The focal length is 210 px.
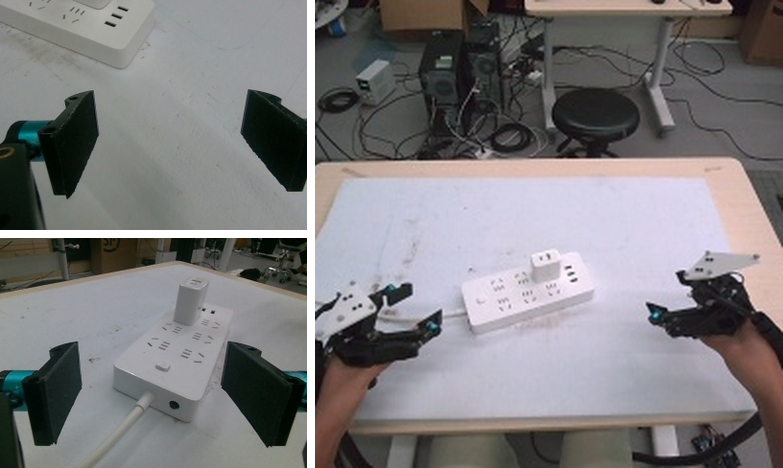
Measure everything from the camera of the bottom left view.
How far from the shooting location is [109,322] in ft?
1.050

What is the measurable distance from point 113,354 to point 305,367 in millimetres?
244

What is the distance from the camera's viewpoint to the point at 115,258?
96.13 inches

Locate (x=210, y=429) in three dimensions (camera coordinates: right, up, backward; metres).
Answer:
(0.050, -0.067, -0.188)

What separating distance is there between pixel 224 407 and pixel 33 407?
18.3cm

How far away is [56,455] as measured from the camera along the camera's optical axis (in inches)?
5.85

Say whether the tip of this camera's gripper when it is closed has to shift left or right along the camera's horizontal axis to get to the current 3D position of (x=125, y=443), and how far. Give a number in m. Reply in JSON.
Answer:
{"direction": "left", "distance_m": 0.021}

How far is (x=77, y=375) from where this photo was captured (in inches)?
4.09

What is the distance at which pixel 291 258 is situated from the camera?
9.770 ft

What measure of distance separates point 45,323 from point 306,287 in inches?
132.71

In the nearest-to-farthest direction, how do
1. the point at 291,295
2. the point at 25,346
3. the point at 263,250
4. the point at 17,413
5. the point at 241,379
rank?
the point at 241,379 → the point at 17,413 → the point at 25,346 → the point at 291,295 → the point at 263,250

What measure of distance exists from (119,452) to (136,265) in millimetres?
2903

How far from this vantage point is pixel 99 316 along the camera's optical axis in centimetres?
33.0

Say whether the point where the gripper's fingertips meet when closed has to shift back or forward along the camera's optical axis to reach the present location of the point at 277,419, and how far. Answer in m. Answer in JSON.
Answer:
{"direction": "back", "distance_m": 0.037}

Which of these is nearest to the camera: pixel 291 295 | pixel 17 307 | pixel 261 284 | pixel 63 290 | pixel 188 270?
pixel 17 307

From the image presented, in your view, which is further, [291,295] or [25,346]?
[291,295]

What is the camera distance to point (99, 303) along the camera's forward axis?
36.9 cm

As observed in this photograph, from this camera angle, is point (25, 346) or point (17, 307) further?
point (17, 307)

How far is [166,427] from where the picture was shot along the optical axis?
183mm

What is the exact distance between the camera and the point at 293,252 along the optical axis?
2941mm

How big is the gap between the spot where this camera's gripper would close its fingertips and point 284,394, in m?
0.061

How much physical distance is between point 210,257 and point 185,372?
3.315 metres

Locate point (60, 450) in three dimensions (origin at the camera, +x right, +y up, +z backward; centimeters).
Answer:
(-7.1, -7.5, -15.2)

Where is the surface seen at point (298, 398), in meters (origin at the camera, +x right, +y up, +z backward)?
(0.047, -0.015, -0.073)

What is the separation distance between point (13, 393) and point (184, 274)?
0.575 meters

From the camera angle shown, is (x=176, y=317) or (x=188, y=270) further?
(x=188, y=270)

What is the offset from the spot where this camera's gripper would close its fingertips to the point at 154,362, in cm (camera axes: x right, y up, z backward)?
(0.2, -0.2, -9.1)
